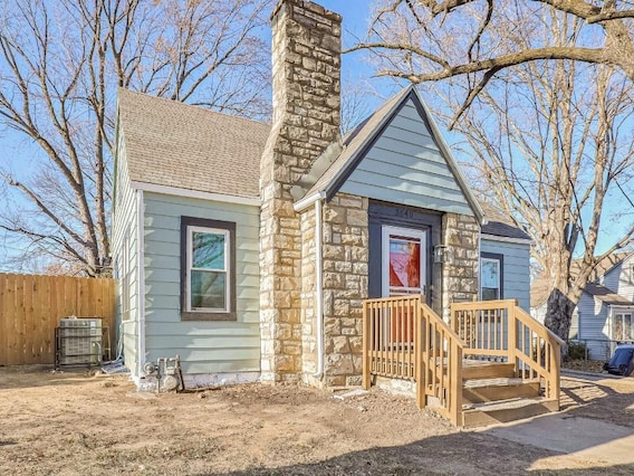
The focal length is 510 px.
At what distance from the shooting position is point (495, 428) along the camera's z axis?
17.1 feet

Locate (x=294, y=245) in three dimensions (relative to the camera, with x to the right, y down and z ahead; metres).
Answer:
(-0.34, 0.11, 7.61)

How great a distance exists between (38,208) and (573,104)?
1714 cm

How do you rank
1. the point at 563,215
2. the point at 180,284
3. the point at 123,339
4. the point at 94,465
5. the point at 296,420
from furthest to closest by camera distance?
1. the point at 563,215
2. the point at 123,339
3. the point at 180,284
4. the point at 296,420
5. the point at 94,465

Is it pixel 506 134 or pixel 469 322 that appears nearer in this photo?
pixel 469 322

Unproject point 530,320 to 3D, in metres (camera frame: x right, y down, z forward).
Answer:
(2.67, 1.03, 6.29)

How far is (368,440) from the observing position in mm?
4553

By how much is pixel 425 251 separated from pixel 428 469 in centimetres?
451

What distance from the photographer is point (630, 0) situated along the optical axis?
6.30 m

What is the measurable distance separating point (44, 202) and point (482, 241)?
14.6 m

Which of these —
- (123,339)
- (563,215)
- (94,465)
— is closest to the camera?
(94,465)

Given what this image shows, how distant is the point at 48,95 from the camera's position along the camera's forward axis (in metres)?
16.5

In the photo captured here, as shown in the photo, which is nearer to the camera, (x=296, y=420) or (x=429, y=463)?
(x=429, y=463)

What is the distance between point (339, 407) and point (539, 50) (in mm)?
5037

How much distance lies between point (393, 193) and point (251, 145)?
335 cm

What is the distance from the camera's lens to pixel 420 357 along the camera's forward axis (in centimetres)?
571

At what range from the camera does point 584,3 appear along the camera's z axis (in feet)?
19.2

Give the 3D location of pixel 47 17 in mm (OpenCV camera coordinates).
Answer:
(-8779, -7184, 16604)

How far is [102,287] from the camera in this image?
11.0m

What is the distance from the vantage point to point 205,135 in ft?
30.5

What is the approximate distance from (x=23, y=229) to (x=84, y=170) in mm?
2925

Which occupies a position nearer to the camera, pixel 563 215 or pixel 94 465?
pixel 94 465

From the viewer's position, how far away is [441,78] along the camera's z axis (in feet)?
23.2
